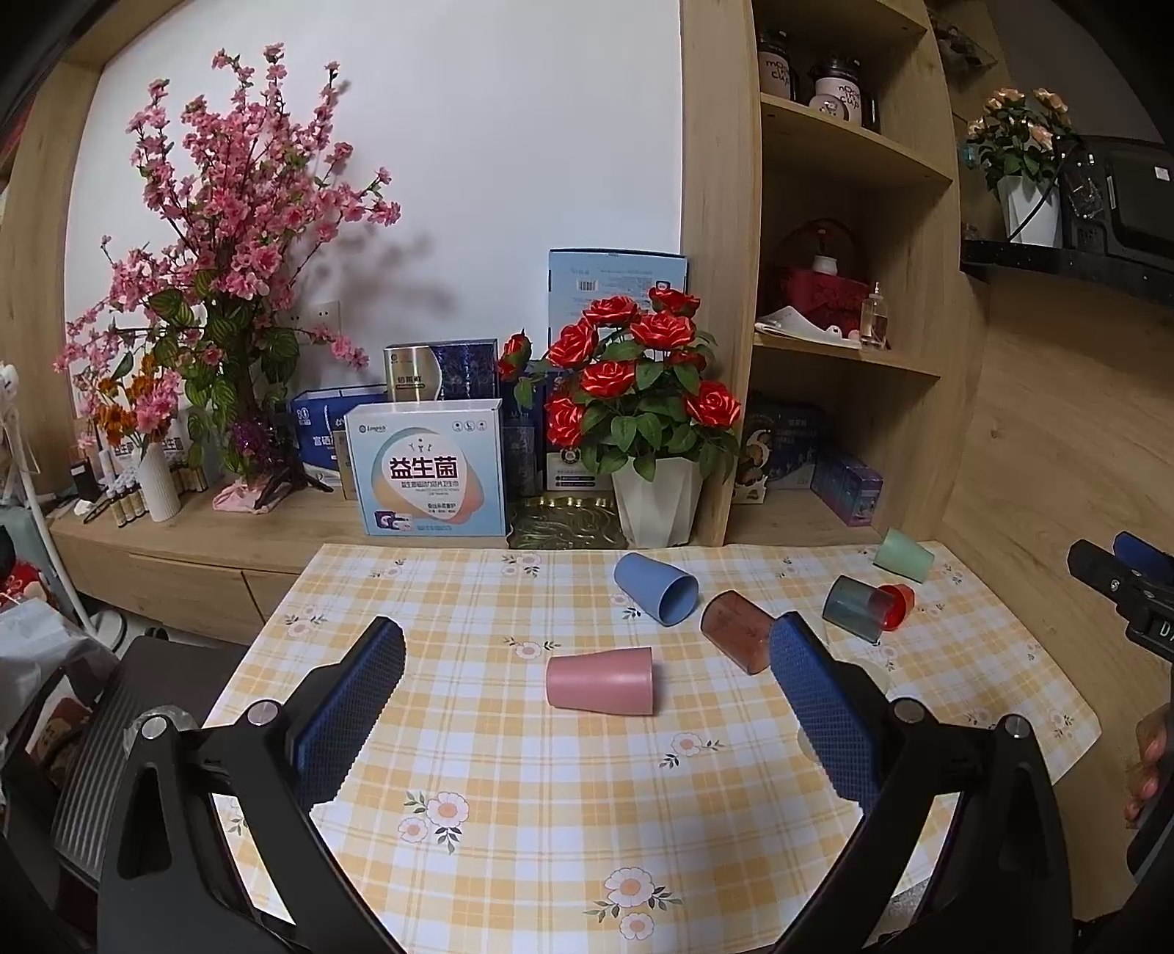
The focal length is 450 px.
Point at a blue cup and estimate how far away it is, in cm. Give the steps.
Location: (656, 587)
Opposite edges: (641, 610), (671, 565)
Apparent size = √((671 - 641)² + (610 - 565)²) = 54 px
Real size ≈ 7.0 cm
Depth = focal length · real size / apparent size = 450 · 7.0 / 54 = 58.3 cm
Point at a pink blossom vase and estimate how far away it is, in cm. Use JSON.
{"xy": [243, 293], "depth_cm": 60.9}
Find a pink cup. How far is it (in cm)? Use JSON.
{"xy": [600, 680], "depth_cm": 41.2}
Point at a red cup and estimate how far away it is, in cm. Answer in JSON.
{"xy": [899, 608], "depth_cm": 50.6}
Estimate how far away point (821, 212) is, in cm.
79.0
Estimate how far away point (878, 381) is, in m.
0.81
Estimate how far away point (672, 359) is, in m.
0.56
